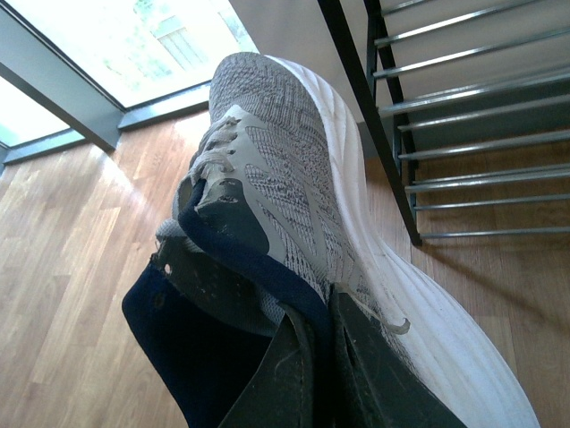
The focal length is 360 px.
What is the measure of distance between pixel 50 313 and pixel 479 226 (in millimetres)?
1261

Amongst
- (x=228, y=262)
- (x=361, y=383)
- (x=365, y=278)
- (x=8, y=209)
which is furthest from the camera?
(x=8, y=209)

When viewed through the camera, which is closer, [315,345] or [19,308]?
[315,345]

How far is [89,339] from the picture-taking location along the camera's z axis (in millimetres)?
1006

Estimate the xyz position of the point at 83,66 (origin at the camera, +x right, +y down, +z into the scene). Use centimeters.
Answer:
(-68.2, -49.9, 120.5)

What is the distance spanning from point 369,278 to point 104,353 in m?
1.029

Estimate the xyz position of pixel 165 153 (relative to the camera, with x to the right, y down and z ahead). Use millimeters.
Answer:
(-424, -215, 1272)

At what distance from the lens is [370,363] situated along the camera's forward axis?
67 millimetres

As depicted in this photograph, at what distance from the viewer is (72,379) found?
0.953 meters

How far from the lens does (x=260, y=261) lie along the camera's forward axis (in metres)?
0.092

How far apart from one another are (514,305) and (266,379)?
637mm

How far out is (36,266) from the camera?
1.317 metres

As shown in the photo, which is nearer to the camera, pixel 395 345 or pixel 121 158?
pixel 395 345

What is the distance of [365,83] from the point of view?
358 millimetres

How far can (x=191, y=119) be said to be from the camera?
4.265 ft

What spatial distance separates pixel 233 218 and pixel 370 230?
7.9cm

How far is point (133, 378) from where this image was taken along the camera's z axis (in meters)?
0.858

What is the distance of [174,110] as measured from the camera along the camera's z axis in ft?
4.115

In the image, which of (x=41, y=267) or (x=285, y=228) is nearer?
(x=285, y=228)

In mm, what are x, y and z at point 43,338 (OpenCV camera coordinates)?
(-755, 390, 1098)

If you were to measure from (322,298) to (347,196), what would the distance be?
83mm

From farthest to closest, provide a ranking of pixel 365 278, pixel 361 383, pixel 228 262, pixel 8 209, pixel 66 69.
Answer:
1. pixel 8 209
2. pixel 66 69
3. pixel 365 278
4. pixel 228 262
5. pixel 361 383

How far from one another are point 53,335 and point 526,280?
125.2 centimetres
